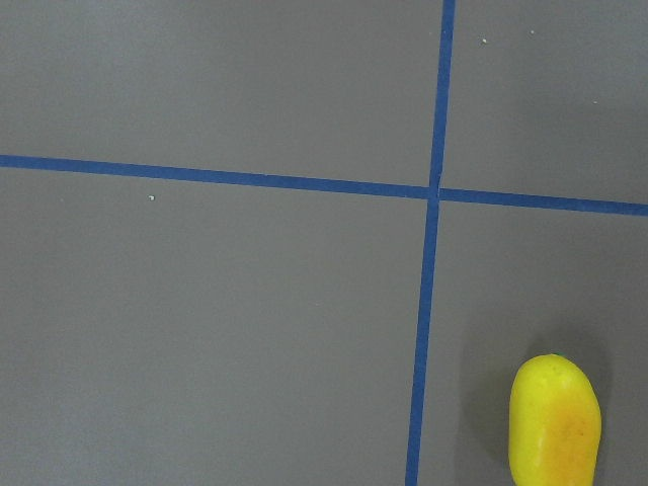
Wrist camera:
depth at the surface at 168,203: 0.385 m
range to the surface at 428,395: 0.381 m
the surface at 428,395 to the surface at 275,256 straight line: 0.167 m
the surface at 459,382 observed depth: 0.380 m
